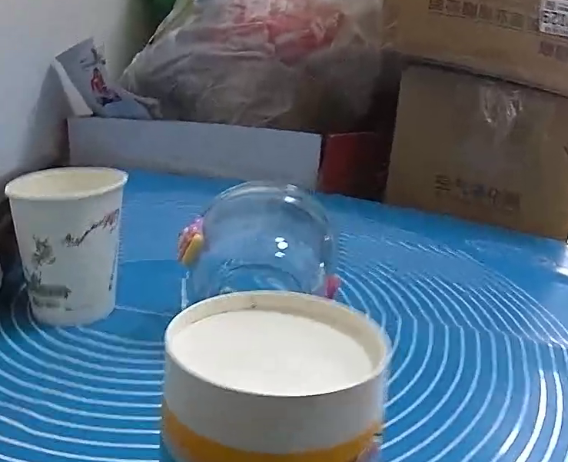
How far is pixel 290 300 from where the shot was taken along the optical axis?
0.444 ft

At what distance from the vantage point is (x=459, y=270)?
0.462 m

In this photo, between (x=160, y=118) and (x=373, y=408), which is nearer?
(x=373, y=408)

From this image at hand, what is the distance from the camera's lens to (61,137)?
796 millimetres

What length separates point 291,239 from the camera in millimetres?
291

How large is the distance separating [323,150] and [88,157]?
33.3cm

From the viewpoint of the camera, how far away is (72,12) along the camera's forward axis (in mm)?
766

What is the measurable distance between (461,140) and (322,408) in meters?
0.625

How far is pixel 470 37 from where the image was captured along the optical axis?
0.569 metres

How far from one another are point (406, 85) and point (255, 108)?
188mm

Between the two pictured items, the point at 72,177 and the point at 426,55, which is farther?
the point at 426,55

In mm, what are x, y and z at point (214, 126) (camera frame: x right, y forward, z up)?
(-83, 696, 130)

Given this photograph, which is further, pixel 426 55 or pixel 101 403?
pixel 426 55

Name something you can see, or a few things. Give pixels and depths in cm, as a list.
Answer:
- blue mat (519, 383): 29.1 cm

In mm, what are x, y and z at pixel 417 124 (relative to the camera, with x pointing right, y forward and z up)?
(164, 700, 137)

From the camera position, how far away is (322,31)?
738mm

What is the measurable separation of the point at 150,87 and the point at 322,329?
711mm

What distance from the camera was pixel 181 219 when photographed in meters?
0.530
